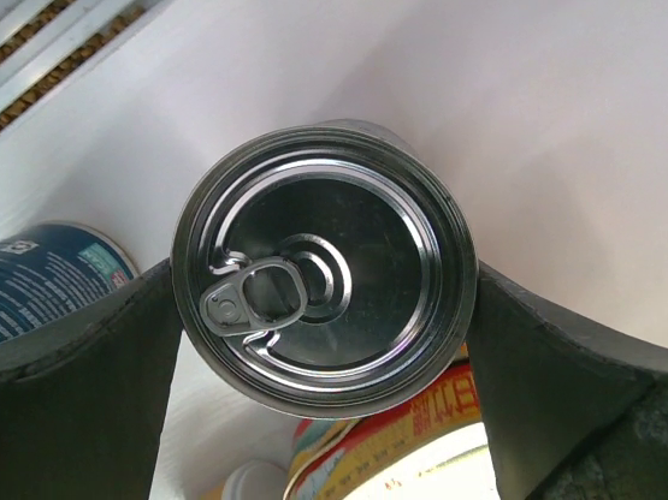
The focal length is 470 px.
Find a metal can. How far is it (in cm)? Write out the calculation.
Position in the image: (324, 254)
Endpoints: (184, 323), (464, 221)
Size in the image = √((464 − 184)² + (323 − 221)²) = 298 px
Real size ≈ 8.5 cm
Depth = focal length × real size / size in the image = 470 × 8.5 / 298 = 13.4 cm
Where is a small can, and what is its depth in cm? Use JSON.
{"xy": [17, 284], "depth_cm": 18.3}
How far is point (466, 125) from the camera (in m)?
0.229
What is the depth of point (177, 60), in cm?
22.8
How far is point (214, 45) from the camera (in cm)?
22.6
